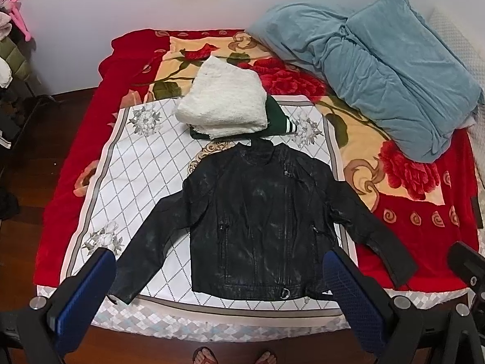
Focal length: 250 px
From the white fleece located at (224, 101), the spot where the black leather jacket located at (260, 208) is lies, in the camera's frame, 0.103 m to the right, 0.329 m down and 0.048 m back.
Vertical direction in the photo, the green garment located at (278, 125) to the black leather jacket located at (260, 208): down.
